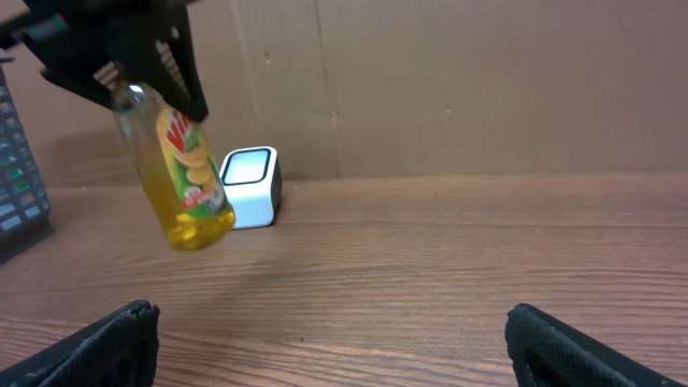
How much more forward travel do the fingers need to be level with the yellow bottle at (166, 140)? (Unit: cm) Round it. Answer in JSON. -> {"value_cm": 16}
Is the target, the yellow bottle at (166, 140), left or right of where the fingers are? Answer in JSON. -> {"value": "left"}
